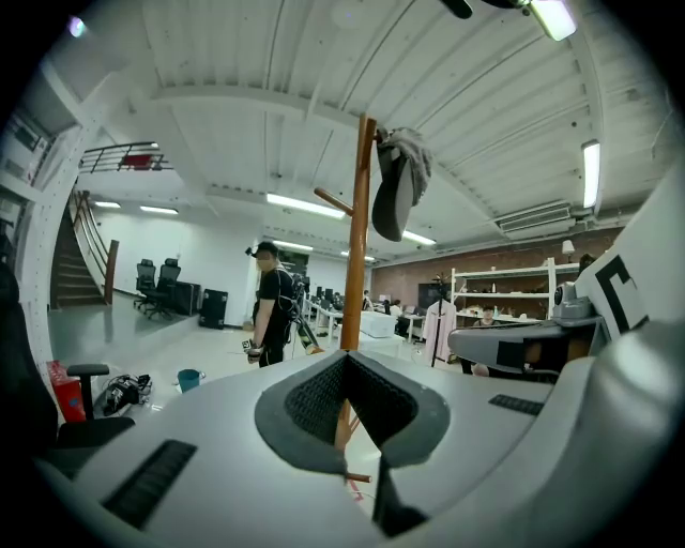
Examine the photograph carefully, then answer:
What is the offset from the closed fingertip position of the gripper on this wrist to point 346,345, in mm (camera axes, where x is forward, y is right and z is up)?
(148, -7, -68)

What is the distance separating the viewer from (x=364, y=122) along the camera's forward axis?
0.30 m

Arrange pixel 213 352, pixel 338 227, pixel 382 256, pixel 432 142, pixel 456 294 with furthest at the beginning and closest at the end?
pixel 382 256 > pixel 338 227 > pixel 456 294 > pixel 213 352 > pixel 432 142

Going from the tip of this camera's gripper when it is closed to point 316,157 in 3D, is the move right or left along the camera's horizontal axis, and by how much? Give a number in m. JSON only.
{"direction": "left", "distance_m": 0.377}

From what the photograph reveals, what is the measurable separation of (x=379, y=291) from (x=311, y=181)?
4.02 m

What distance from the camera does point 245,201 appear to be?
2.60m

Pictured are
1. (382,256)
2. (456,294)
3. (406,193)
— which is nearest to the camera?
(406,193)

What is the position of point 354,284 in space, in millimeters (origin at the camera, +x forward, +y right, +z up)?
(268, 16, -19)

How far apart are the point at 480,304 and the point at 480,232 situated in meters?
1.62

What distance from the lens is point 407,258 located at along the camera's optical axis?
479.3 centimetres

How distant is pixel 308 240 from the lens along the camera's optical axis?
4801mm

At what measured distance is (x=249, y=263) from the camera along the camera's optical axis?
11.777 ft

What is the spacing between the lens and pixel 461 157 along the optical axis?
4.575 feet

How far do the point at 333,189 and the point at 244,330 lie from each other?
364.5 cm

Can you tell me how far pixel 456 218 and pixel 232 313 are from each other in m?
5.33

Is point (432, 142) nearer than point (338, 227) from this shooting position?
Yes

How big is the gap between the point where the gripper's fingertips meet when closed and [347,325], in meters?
0.15

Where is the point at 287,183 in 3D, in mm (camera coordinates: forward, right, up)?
(2353, -943, 1454)

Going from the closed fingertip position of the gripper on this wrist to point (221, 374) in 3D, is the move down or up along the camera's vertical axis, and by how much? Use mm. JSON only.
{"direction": "down", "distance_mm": 1260}

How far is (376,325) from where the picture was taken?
1764 mm

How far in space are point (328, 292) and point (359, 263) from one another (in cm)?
362.1

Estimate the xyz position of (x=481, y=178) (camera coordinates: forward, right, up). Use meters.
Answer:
(1.593, 1.803, 1.263)

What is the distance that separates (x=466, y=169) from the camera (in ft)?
5.07

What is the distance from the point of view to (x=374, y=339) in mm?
1713

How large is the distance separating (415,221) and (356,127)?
244.8 cm

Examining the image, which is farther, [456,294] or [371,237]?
[371,237]

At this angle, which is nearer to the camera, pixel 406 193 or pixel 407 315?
pixel 406 193
